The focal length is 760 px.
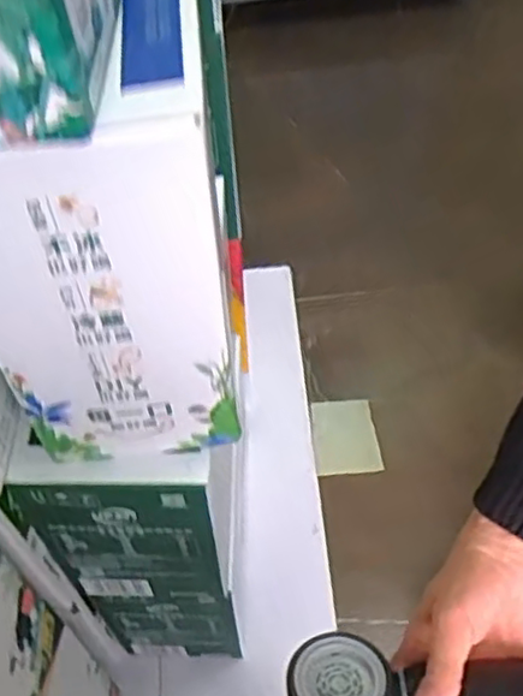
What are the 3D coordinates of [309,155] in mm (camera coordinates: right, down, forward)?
(100, -406, 1636)

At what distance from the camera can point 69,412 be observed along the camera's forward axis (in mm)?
422

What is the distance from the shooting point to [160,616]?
680mm

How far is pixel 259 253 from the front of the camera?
1.762 m

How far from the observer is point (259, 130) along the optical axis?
1.585 meters

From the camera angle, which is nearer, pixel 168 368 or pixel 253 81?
pixel 168 368

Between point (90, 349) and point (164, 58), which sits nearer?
point (164, 58)

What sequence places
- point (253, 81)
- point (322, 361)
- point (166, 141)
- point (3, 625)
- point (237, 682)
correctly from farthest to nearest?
point (253, 81) → point (322, 361) → point (237, 682) → point (3, 625) → point (166, 141)

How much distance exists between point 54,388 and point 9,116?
0.177 metres

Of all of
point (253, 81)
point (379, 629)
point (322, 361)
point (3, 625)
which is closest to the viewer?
point (3, 625)

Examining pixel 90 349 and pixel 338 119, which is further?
pixel 338 119

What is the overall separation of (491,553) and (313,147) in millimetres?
1290

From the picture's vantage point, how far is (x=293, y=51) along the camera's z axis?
154.4 centimetres

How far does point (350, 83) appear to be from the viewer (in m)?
1.603

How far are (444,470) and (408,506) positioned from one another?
82 mm

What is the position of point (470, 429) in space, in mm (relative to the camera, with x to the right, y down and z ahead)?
(294, 116, 1082)

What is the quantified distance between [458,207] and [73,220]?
4.536 feet

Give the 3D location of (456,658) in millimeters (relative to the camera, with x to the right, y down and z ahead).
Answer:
(107, 170, 414)

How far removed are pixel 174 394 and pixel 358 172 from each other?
49.25 inches

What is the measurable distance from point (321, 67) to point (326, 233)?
36.8 cm

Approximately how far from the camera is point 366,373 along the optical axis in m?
1.244

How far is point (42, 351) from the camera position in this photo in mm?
375

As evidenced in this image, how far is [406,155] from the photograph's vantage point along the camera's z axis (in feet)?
5.294
